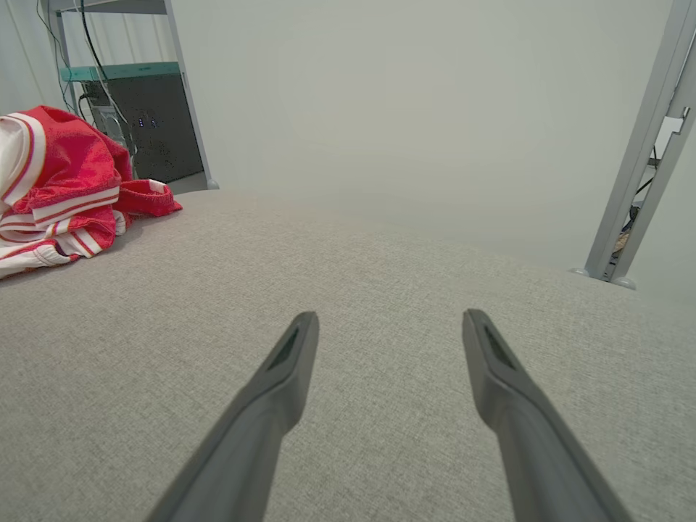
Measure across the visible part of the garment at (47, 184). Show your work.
True size: about 14.0 cm
Endpoints: (26, 111), (70, 261)
Size in the image = sqrt((70 - 26)^2 + (261 - 111)^2) = 156 px
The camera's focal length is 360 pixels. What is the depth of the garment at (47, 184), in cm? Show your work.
Depth = focal length * true size / size in the image = 360 * 14.0 / 156 = 32.3 cm
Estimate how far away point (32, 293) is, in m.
0.300
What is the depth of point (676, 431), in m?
0.191
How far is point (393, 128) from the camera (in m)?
0.683
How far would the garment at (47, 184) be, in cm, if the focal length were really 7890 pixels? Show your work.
Depth = focal length * true size / size in the image = 7890 * 14.0 / 156 = 708.1 cm
